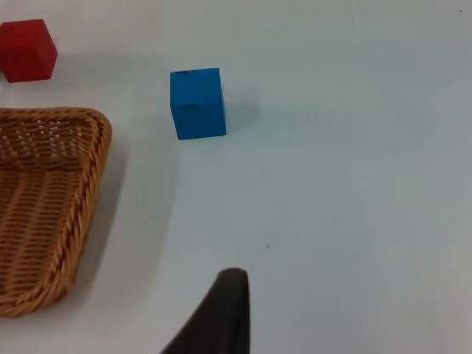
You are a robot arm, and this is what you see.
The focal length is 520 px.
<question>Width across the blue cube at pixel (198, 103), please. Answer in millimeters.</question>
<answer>I'd put it at 50 millimeters.</answer>
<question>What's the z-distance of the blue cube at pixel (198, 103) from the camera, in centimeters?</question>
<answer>I'd say 49.2 centimeters.</answer>
